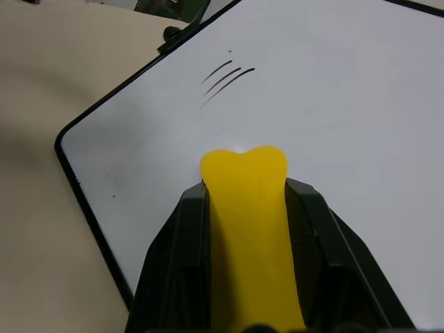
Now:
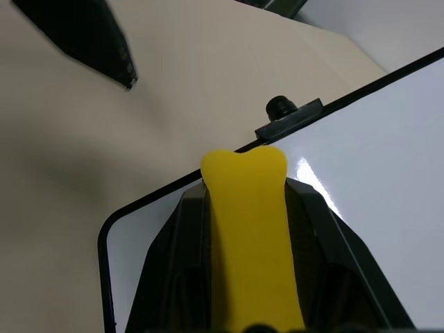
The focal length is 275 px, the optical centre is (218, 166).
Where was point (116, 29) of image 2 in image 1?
out of view
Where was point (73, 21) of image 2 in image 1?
out of view
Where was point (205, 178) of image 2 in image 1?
on the gripper
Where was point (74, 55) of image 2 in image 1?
out of view
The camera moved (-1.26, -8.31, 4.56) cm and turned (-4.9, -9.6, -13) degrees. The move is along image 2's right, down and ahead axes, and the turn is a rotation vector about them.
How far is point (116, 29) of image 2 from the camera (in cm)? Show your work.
Same point in image 1: out of view, so can't triangulate
Depth ~ 9.2 cm
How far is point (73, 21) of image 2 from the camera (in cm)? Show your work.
Same point in image 1: out of view, so can't triangulate
Depth ~ 8.7 cm
